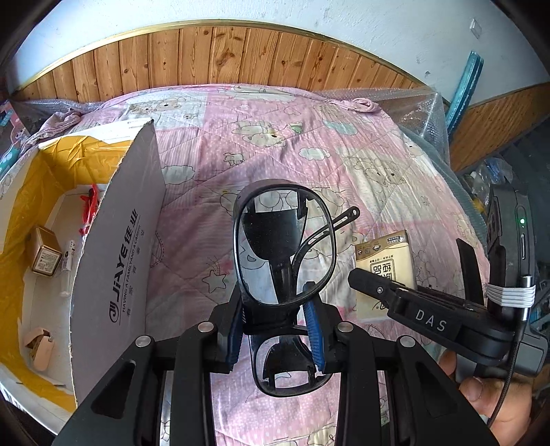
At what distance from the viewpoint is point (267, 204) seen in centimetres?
10.3

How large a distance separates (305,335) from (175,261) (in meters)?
0.184

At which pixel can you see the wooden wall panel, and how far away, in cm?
[220,55], 42.0 cm

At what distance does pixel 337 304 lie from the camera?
237 millimetres

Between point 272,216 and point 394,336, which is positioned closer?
point 272,216

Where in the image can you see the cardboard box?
(117, 247)

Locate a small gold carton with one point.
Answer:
[43,256]

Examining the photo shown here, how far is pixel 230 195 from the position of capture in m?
0.298

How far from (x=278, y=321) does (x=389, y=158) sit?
0.535 metres

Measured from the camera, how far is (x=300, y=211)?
105 millimetres

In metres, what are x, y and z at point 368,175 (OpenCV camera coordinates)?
(0.194, -0.118, 0.398)

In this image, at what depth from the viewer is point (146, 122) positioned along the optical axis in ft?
0.600

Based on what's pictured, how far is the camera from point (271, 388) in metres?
0.102

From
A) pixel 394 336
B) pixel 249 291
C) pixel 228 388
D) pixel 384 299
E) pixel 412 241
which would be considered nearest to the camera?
pixel 249 291

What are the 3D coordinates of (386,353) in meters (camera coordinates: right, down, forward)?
(0.043, 0.047, 0.064)

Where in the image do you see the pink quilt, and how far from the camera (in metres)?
(275, 137), 0.403 metres

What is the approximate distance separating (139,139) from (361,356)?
0.237 m

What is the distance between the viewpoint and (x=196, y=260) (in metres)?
0.234

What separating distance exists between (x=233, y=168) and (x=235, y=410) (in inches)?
13.16

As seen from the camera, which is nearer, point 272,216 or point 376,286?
point 272,216

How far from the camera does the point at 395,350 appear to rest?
0.208 ft
